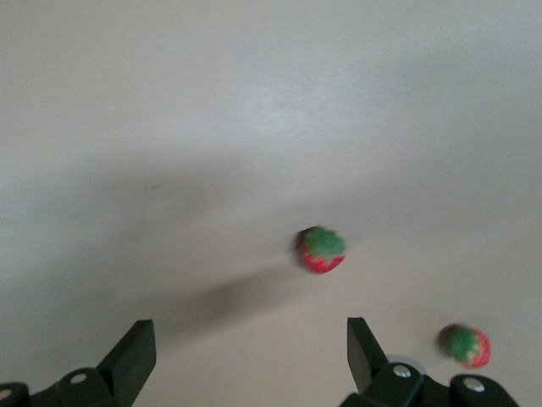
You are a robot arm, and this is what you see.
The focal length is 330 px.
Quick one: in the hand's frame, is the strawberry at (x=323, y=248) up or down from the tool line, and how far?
Up: 2.2 cm

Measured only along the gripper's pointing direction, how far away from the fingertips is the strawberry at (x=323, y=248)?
About 6.8 cm

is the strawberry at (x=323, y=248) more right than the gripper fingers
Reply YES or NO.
YES

